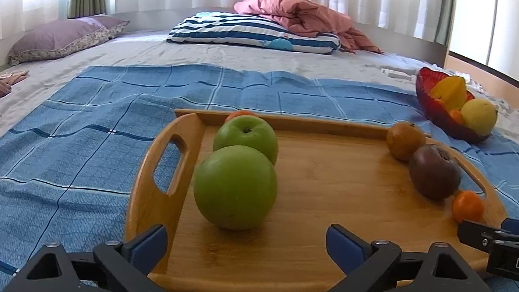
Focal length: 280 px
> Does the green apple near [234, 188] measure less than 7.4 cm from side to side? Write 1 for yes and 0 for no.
1
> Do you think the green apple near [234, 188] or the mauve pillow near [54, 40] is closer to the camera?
the green apple
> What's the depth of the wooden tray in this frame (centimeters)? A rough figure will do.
28 cm
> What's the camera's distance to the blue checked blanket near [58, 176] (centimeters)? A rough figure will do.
23 cm
